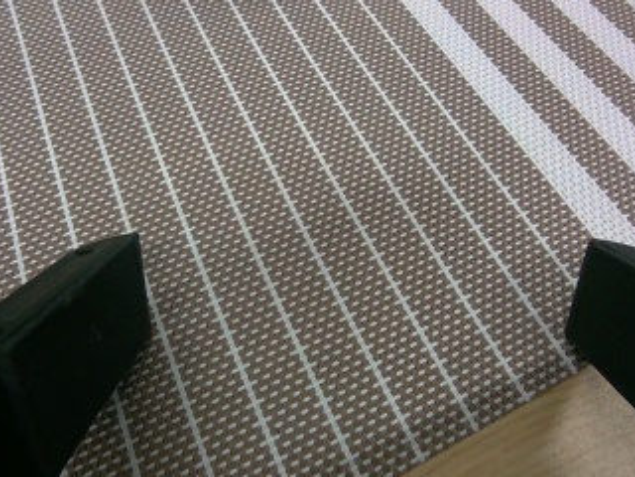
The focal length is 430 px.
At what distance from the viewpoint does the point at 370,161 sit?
0.368ft

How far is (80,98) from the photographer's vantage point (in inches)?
4.73

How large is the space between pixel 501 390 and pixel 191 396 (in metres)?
0.064

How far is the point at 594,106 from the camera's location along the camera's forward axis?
0.121m

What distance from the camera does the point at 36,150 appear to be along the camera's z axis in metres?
0.113

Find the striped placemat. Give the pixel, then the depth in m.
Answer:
[294,199], 0.107 m

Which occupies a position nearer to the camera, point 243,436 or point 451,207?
point 243,436

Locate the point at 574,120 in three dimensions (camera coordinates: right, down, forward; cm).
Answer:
(7.2, -3.3, 11.9)

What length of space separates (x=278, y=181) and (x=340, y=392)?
53 mm

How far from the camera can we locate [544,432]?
0.283 ft

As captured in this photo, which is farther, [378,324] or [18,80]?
[18,80]

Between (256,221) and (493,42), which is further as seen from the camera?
(493,42)

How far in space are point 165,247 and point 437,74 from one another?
0.090 m

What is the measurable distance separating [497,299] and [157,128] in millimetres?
96

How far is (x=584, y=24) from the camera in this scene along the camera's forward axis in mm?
135

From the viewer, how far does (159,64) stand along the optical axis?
0.126m

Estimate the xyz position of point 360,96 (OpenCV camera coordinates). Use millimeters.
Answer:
(12, -40, 122)

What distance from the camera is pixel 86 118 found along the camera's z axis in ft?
0.385
